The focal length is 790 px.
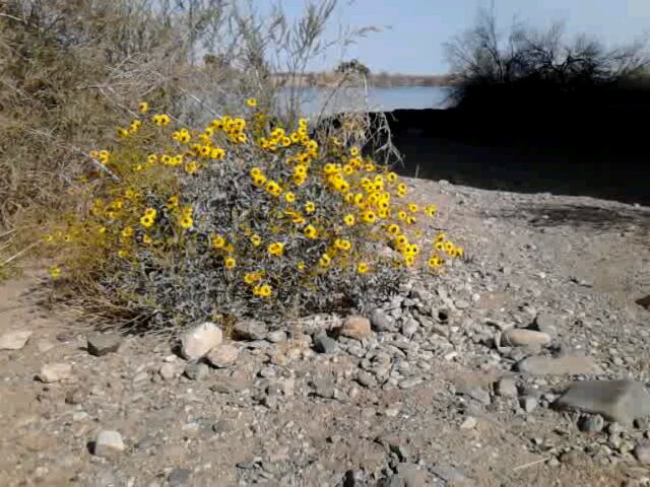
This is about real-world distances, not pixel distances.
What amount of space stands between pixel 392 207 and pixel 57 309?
7.01ft

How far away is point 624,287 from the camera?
486 cm

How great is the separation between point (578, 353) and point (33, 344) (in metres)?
2.90

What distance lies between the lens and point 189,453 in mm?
3256

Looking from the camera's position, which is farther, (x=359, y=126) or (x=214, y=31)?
(x=214, y=31)

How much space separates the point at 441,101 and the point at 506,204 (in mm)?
12618

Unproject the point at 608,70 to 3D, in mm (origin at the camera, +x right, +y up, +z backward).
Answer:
(5646, 3444, -15703)

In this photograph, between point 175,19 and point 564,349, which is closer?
point 564,349

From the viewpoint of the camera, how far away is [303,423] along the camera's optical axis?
3.44 m

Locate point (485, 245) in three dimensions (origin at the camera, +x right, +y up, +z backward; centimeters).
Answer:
(115, -1, -565)

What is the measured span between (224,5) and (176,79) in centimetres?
102

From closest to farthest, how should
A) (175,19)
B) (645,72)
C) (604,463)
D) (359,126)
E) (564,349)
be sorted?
(604,463) → (564,349) → (359,126) → (175,19) → (645,72)

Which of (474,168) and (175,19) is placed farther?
(474,168)

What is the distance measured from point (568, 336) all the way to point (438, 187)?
12.9 ft

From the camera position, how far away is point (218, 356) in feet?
12.8

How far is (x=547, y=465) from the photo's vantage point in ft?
9.95

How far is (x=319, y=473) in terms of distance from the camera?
3082 mm

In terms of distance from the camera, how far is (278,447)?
3273mm

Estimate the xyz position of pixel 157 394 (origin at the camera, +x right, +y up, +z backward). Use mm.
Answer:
(-791, -714, -3740)

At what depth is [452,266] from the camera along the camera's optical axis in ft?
16.7

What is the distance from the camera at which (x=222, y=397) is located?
145 inches

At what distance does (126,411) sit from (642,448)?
2.20 m

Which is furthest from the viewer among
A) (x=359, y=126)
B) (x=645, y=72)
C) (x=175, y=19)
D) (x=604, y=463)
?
(x=645, y=72)
